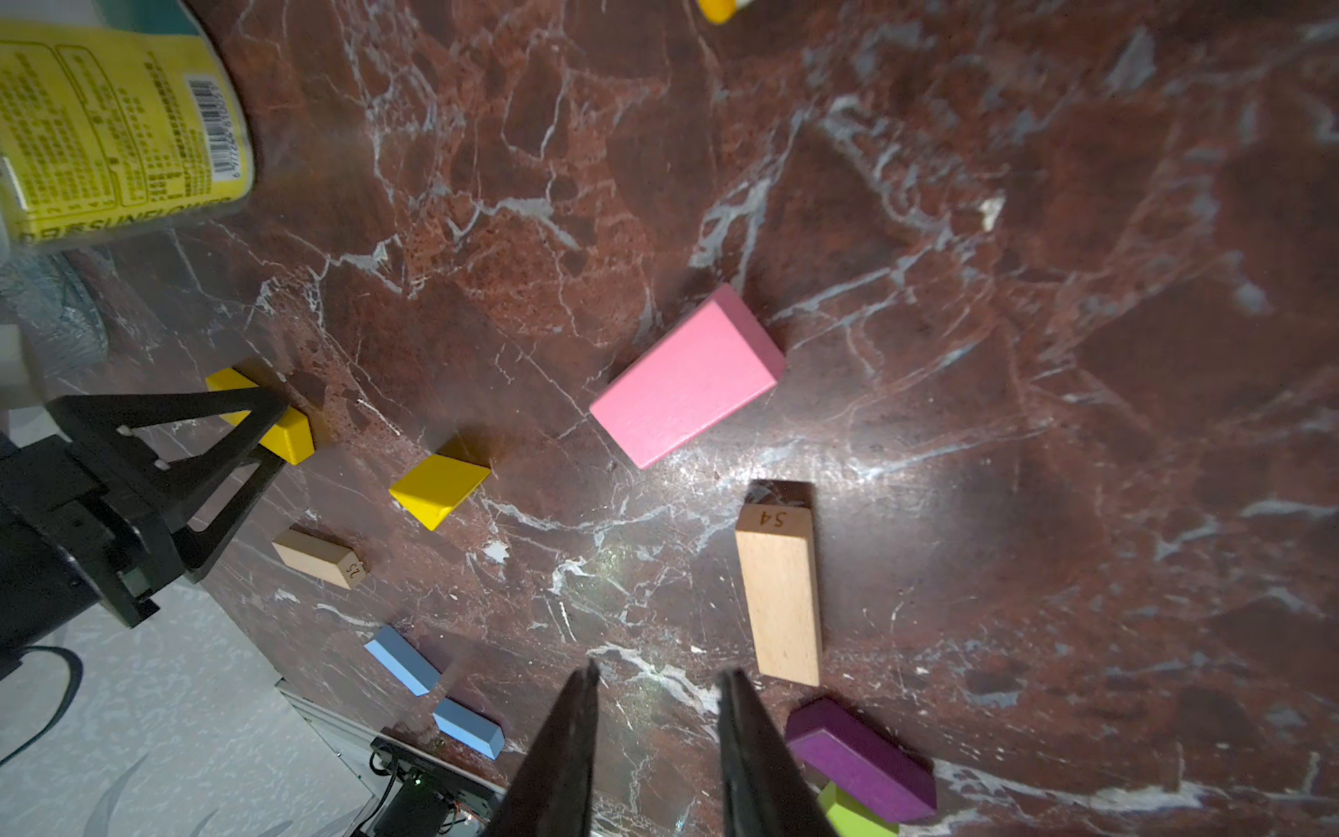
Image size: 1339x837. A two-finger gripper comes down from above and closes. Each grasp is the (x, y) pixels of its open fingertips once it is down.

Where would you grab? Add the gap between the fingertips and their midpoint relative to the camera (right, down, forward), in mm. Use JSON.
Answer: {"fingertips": [[728, 580], [850, 600]], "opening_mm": 47, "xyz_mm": [52, 63, 186]}

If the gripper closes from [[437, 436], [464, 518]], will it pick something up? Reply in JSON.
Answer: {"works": true}

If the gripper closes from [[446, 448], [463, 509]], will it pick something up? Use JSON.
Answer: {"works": true}

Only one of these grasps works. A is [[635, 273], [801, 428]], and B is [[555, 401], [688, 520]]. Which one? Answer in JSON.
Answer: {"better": "A", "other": "misses"}

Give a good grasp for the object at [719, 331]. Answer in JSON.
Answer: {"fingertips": [[633, 313], [733, 439]]}

